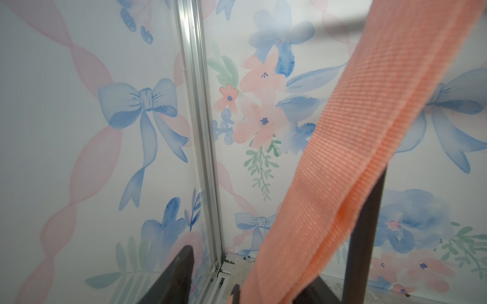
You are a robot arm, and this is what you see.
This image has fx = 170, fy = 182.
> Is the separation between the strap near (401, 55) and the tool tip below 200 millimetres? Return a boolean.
True
